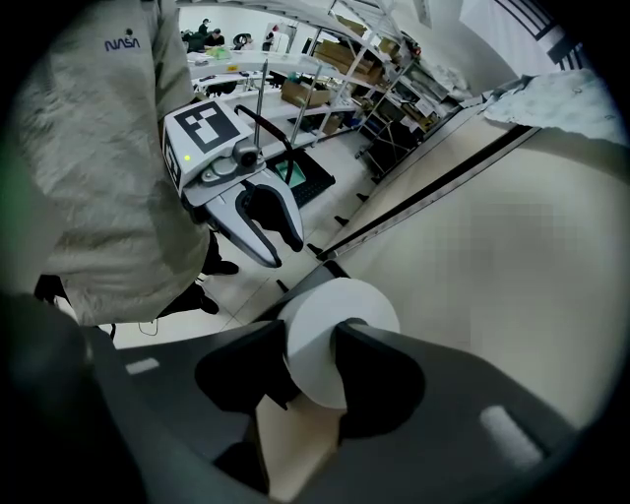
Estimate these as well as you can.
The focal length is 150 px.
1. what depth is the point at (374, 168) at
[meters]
2.167m
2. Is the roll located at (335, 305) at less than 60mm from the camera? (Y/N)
N
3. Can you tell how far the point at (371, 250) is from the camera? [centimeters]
52.3cm
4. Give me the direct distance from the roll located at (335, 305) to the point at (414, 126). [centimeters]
326.5cm
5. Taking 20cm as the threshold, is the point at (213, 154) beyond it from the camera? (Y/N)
N
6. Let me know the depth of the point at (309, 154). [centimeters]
174.1cm
